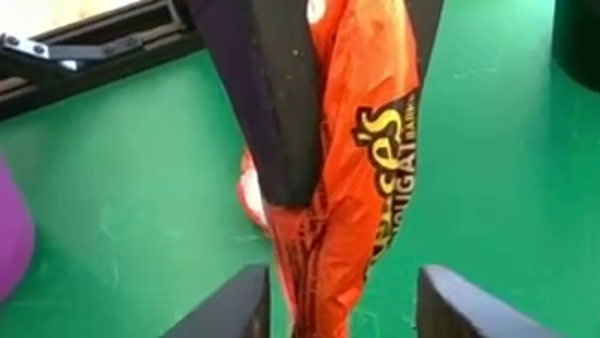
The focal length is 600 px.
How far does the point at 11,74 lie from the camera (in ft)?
1.577

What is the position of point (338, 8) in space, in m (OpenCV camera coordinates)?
(0.005, -0.023, 0.085)

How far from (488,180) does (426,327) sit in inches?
12.88

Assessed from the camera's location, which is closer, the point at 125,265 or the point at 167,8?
the point at 125,265

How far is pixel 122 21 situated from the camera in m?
0.542

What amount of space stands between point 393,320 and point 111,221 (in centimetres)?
21.1

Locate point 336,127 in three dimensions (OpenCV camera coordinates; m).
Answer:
(0.005, -0.006, 0.086)

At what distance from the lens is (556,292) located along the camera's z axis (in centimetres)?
34.9

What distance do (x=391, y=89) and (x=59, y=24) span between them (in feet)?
1.854

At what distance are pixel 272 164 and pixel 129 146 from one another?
0.397 m

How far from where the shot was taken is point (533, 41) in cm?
48.3

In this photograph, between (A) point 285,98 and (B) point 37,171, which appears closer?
(A) point 285,98

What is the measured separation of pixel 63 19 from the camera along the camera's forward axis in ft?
1.910

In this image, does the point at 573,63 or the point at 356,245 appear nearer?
the point at 356,245

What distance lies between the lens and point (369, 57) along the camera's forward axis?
0.275ft

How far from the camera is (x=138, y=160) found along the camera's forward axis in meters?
0.456

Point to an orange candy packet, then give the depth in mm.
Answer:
(342,147), 86 mm

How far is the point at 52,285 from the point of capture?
397mm
